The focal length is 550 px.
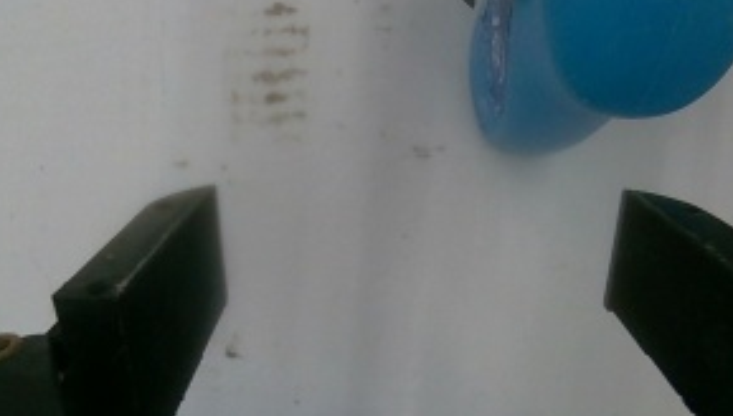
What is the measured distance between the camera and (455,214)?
27.7 centimetres

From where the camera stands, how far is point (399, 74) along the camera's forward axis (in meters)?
0.277

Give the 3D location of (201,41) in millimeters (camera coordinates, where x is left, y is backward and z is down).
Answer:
(86, -285, -86)

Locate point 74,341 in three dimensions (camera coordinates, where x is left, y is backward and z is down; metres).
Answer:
(0.035, -0.066, 0.016)

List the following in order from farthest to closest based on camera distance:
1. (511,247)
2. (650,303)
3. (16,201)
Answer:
(16,201)
(511,247)
(650,303)

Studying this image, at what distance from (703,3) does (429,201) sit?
0.176 meters

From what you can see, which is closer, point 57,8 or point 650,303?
point 650,303

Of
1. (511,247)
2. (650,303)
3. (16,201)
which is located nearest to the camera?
(650,303)

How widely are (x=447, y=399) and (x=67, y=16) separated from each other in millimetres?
284

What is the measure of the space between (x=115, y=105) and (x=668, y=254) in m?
0.279

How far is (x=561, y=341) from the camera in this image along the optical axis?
0.902 feet

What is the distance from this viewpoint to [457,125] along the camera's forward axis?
0.275 meters

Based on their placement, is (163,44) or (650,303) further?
(163,44)

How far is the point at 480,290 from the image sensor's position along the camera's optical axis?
277mm

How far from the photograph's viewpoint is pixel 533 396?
0.277 m

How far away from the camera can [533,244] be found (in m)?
0.274

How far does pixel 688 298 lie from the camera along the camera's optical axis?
8.3 cm

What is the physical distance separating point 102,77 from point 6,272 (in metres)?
0.119

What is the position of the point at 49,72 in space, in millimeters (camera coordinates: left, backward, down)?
(170, -292, -73)

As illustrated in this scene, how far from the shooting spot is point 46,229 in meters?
0.295

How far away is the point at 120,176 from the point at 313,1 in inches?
5.38

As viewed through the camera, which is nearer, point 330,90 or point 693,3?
point 693,3

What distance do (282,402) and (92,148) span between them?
0.551ft
